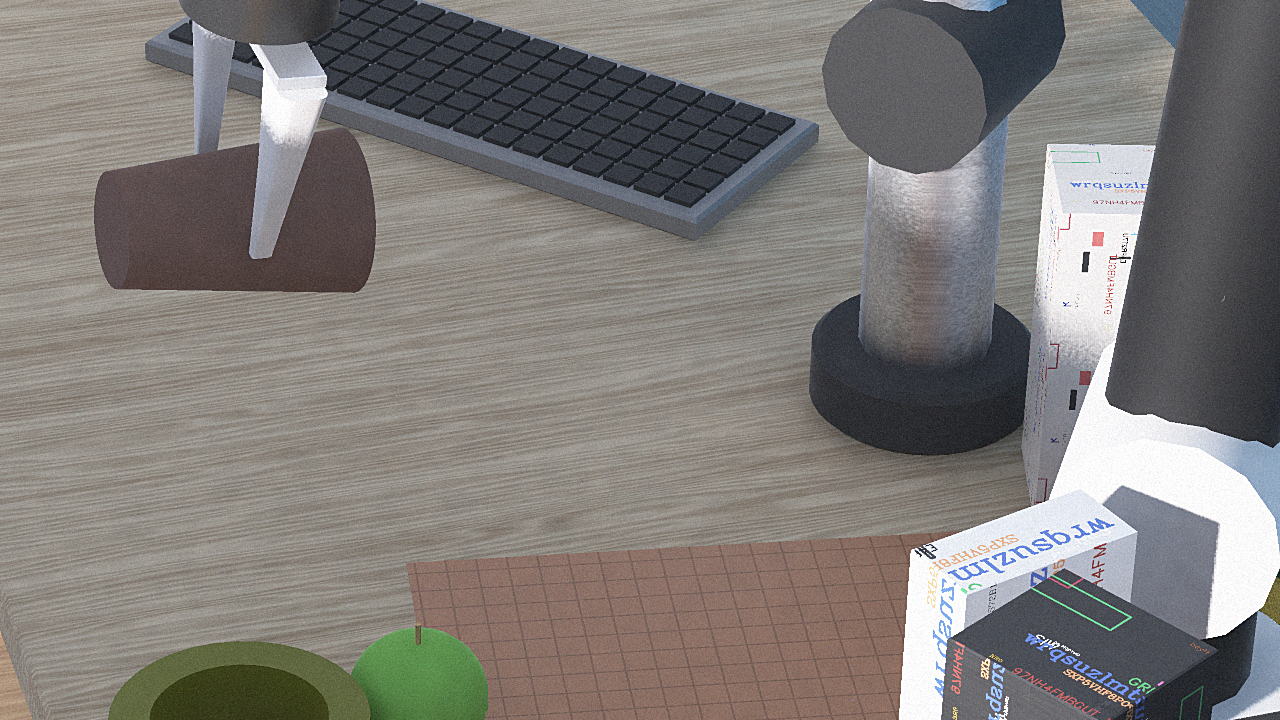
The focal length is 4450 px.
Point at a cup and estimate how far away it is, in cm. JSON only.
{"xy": [213, 218], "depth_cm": 194.0}
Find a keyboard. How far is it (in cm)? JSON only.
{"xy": [534, 112], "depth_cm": 241.3}
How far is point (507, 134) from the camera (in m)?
2.390
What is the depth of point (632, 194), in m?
2.345
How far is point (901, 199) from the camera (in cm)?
211.6
